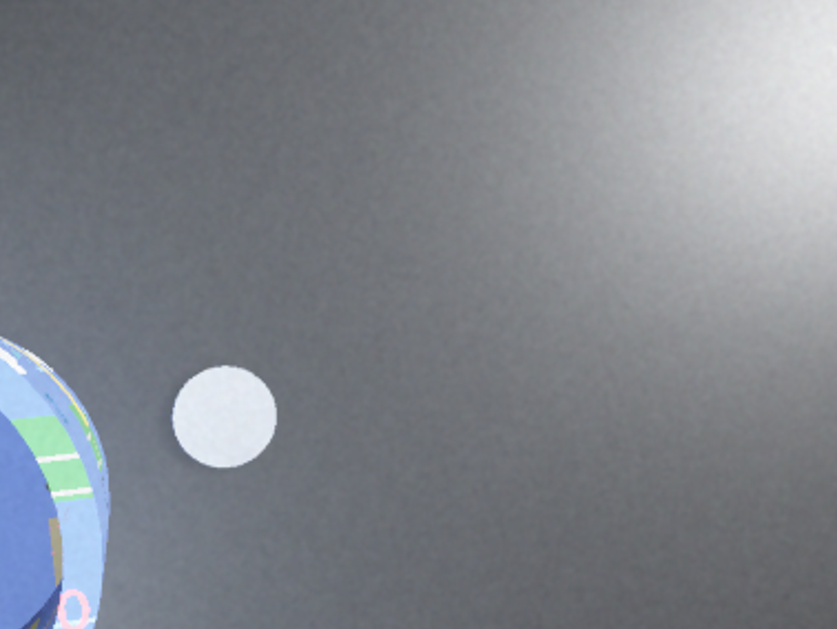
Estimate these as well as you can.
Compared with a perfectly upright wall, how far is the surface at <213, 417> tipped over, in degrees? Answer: 90°.
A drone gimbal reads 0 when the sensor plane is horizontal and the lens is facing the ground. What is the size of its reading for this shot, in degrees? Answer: 16°.
